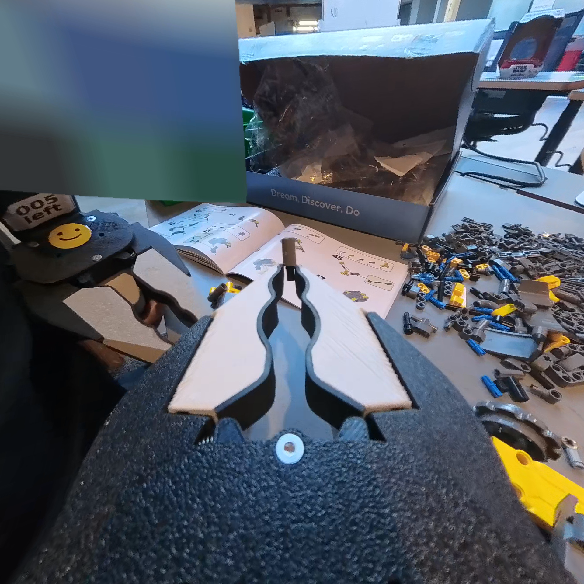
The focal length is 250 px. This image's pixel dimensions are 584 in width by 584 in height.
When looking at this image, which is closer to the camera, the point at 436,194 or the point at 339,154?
the point at 436,194

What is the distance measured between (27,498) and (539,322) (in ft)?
1.280

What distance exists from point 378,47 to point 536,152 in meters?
2.946

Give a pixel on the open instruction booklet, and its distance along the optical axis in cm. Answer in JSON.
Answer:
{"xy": [332, 272], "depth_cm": 28.6}

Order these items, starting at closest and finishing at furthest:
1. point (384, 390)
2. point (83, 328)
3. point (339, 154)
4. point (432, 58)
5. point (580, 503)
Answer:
point (384, 390) → point (580, 503) → point (83, 328) → point (432, 58) → point (339, 154)

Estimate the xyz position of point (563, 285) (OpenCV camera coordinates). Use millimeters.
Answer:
(274, -6, 247)

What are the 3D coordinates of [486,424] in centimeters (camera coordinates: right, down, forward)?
(11.4, 7.7, 14.3)

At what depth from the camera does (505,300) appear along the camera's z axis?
0.781ft

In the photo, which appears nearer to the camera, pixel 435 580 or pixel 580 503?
pixel 435 580

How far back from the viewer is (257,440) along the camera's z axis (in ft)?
0.537

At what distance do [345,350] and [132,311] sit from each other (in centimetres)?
15.1

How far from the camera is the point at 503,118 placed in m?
1.757

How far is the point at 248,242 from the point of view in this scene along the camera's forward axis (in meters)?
0.323

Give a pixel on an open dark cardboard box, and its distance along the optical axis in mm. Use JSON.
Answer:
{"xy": [363, 132], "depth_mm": 384}

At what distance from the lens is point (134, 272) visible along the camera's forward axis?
0.592 feet

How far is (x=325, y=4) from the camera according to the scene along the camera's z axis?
2128 millimetres

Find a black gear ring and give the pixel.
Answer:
(515, 432)

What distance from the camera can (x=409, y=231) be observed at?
0.312m

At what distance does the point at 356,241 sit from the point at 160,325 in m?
0.260

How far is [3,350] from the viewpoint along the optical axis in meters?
0.179
